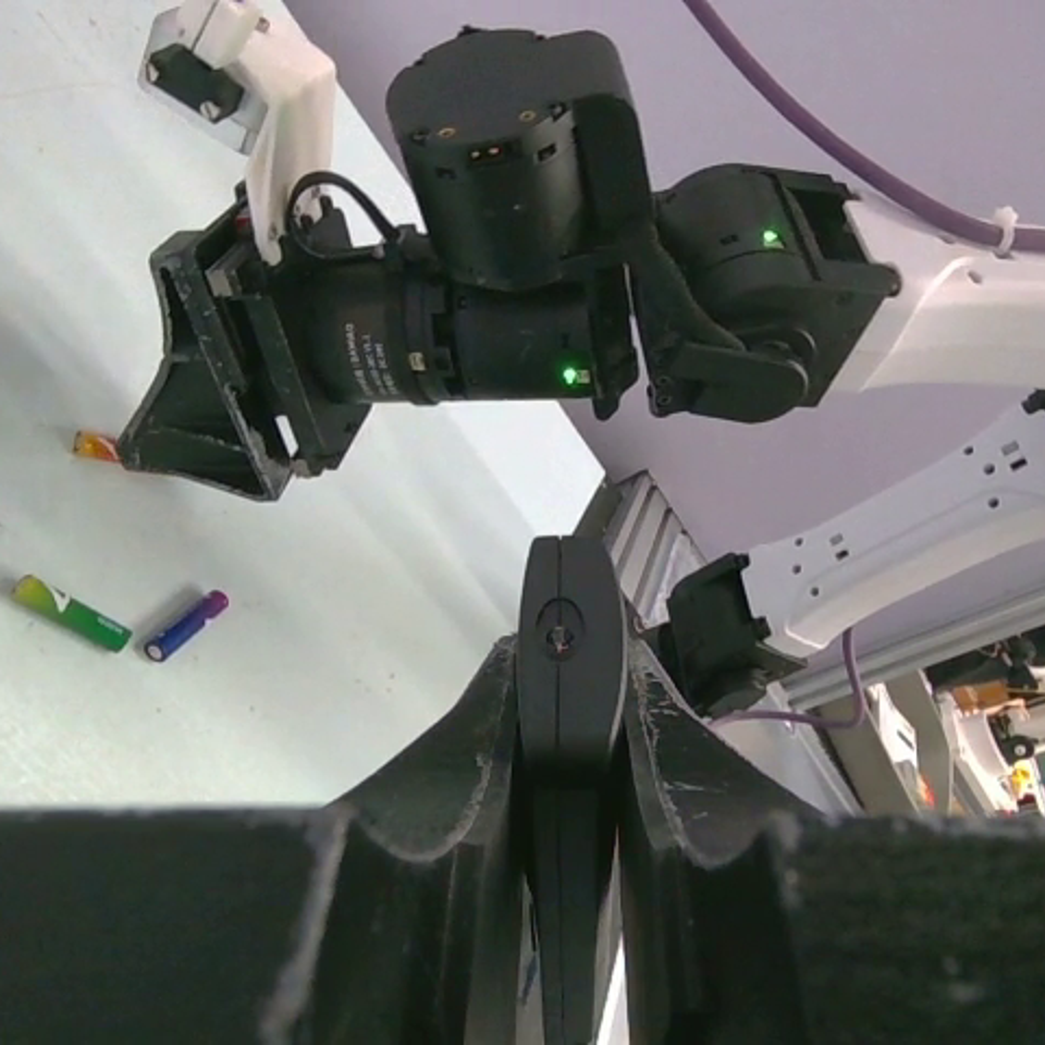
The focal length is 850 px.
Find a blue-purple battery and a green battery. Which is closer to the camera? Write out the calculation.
Blue-purple battery: at (192, 621), depth ≈ 35.7 cm
Green battery: at (33, 593), depth ≈ 30.8 cm
Comparison: 30.8 < 35.7
Closer: green battery
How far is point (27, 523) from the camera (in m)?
0.325
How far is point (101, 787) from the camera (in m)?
0.306
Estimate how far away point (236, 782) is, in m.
0.351
